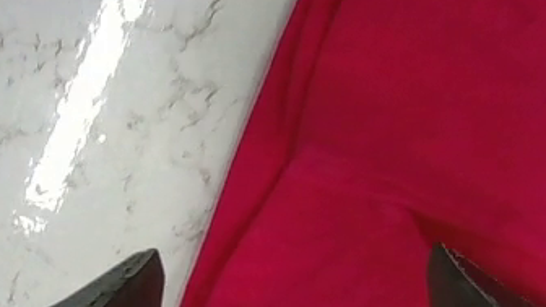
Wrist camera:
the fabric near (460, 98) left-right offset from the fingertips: 0.064 meters to the right.
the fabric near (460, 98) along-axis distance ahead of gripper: 0.100 meters.
